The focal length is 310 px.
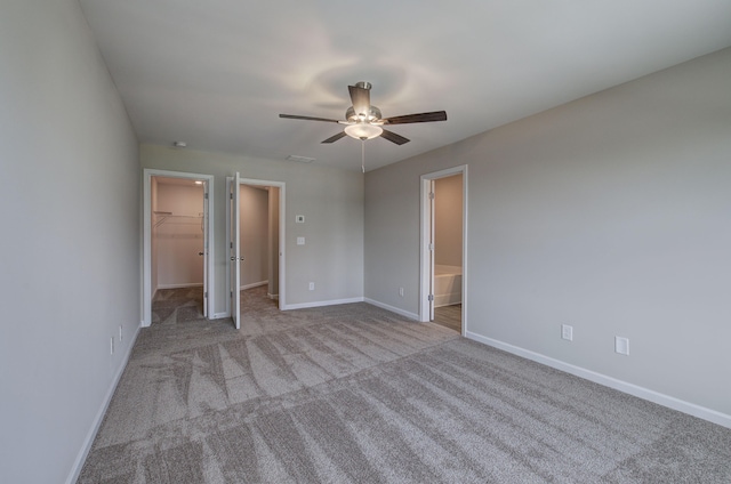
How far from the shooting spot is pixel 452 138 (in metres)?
3.81

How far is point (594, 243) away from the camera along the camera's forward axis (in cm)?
266

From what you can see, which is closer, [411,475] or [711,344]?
[411,475]

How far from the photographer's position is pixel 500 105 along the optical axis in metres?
2.88

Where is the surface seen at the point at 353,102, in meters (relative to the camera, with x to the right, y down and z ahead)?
(-0.09, -1.05, 2.30)

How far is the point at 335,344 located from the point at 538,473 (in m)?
2.27

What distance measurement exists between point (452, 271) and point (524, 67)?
14.3 ft

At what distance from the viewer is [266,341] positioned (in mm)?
3568

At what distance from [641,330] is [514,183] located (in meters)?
1.68

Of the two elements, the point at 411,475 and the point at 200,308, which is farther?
the point at 200,308

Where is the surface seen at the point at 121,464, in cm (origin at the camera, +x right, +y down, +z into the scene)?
(-132, 120, 166)

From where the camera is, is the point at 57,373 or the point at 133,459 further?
the point at 133,459

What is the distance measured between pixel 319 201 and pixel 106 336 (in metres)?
3.61

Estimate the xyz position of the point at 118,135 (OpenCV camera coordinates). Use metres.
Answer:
(-2.20, -0.95, 2.74)

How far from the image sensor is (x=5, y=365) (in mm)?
961

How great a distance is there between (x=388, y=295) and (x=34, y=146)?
451cm

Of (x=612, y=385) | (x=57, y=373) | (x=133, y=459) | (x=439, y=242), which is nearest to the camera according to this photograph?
(x=57, y=373)

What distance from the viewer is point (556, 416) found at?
7.00 ft

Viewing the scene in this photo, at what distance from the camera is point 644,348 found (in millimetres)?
2383

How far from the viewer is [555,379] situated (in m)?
2.68

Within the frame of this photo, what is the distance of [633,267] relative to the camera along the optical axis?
2.44m

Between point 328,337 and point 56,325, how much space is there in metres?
2.67

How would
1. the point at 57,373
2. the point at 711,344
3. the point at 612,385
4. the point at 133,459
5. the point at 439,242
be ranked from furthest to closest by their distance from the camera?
1. the point at 439,242
2. the point at 612,385
3. the point at 711,344
4. the point at 133,459
5. the point at 57,373
